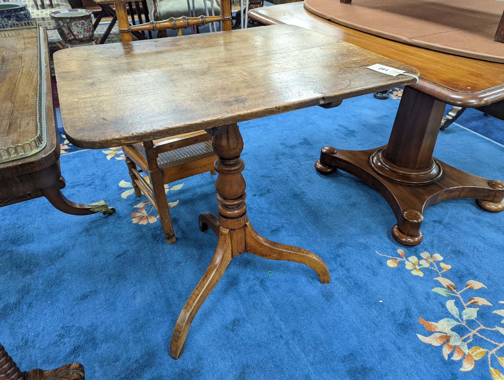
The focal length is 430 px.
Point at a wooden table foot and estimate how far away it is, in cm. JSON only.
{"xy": [232, 233], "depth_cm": 118.2}
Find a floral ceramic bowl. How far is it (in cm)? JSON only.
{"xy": [74, 25], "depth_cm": 241.8}
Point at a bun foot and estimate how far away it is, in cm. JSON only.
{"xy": [406, 237], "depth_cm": 139.5}
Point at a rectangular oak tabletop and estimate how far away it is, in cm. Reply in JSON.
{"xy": [207, 83], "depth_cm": 90.4}
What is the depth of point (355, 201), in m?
1.611
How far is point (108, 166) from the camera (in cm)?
183.6
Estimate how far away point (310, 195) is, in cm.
164.4
